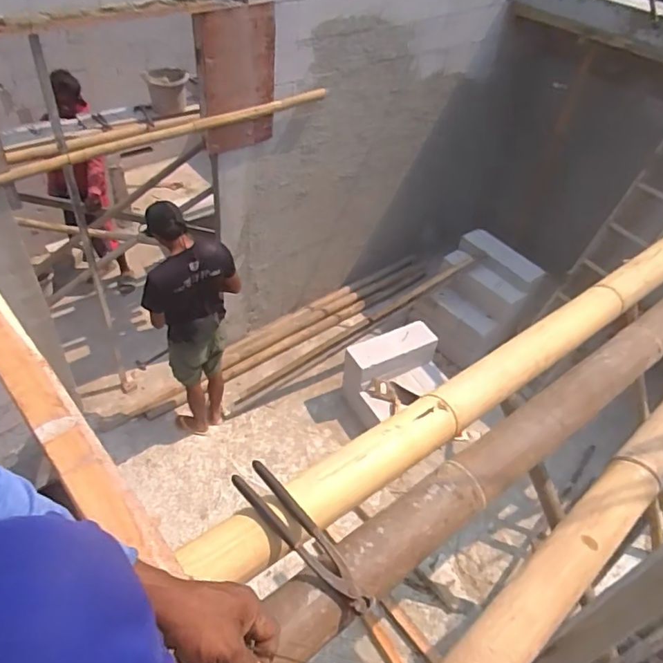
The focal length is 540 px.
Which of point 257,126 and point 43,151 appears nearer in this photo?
point 43,151

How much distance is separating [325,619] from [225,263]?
2.00 meters

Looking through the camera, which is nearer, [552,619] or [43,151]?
[552,619]

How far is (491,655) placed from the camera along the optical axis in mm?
658

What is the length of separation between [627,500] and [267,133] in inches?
96.31

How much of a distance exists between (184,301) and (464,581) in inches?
73.82

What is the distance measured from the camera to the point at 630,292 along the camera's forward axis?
1151 mm

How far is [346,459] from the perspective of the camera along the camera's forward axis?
770 millimetres

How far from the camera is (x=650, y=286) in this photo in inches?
47.12

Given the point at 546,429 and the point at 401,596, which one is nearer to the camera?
the point at 546,429

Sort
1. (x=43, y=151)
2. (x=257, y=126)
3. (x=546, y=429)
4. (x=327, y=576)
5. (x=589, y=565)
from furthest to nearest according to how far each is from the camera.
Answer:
(x=257, y=126), (x=43, y=151), (x=546, y=429), (x=589, y=565), (x=327, y=576)

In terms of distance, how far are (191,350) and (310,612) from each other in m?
2.14

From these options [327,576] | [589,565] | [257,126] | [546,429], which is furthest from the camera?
[257,126]

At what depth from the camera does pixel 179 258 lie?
2.40 m

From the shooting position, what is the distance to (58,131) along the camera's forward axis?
235.8cm

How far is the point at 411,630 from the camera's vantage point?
239.6cm

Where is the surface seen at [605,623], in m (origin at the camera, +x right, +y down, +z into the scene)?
(0.999, 1.067, 2.069)

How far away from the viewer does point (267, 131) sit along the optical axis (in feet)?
9.04

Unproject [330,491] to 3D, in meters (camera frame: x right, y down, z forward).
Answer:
(-0.002, 0.221, 0.754)

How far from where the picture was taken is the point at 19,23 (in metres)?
1.82

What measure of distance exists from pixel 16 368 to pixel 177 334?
193.6 cm

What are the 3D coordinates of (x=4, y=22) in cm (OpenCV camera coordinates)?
(-114.6, -108.2, 178.7)

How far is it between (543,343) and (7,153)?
2324 mm
